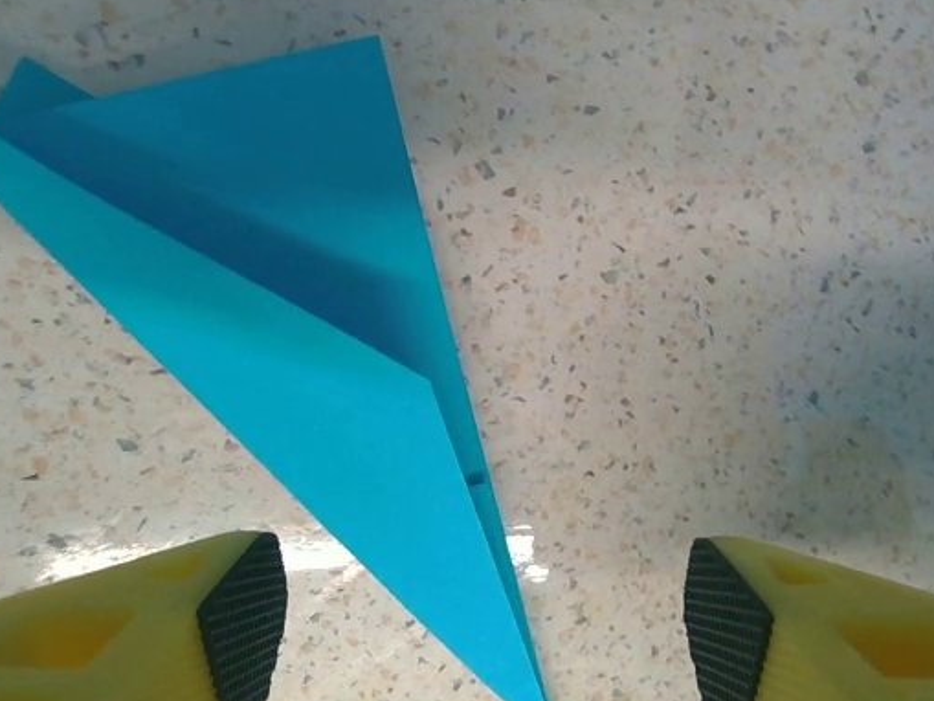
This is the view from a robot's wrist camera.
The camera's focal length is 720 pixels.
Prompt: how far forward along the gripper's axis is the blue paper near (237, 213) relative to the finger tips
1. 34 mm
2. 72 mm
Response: 2

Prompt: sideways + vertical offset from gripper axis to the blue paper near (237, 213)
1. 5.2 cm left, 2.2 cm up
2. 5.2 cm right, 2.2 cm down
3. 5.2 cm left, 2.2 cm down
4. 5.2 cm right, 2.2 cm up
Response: 1

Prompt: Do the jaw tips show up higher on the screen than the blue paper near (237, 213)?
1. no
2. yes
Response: 1

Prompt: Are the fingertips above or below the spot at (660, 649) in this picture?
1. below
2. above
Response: 2

